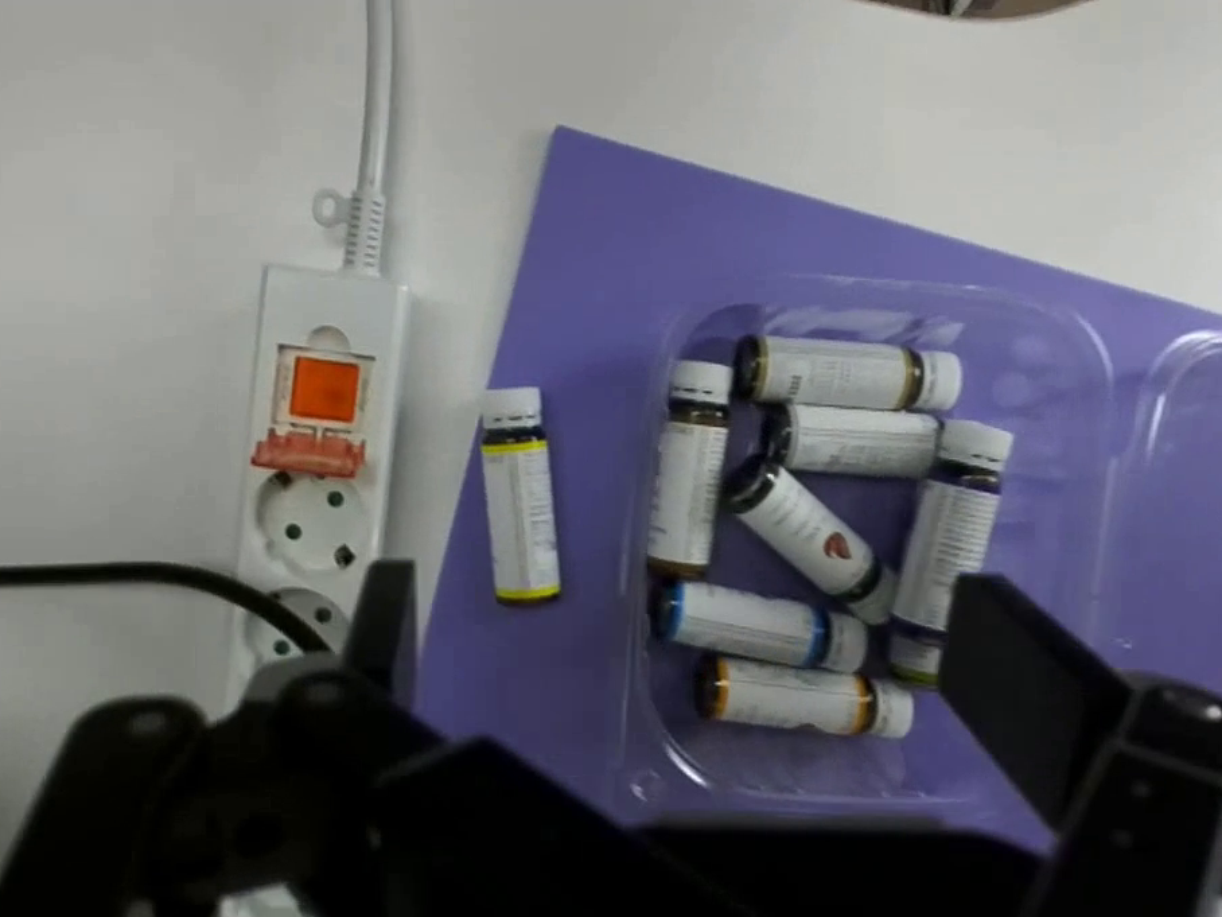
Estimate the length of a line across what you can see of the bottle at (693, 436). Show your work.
True span ≈ 7.7 cm
Opposite edges: (674, 575), (704, 362)
Span in the image = √((704 − 674)² + (575 − 362)²) = 215 px
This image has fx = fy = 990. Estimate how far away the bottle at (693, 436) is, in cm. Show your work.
Distance = focal length × true span / span in the image = 990 × 7.7 / 215 = 35.5 cm
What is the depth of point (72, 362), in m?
0.361
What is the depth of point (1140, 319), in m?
0.380
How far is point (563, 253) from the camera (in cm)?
36.5
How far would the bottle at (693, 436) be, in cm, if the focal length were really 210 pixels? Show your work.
Distance = focal length × true span / span in the image = 210 × 7.7 / 215 = 7.5 cm
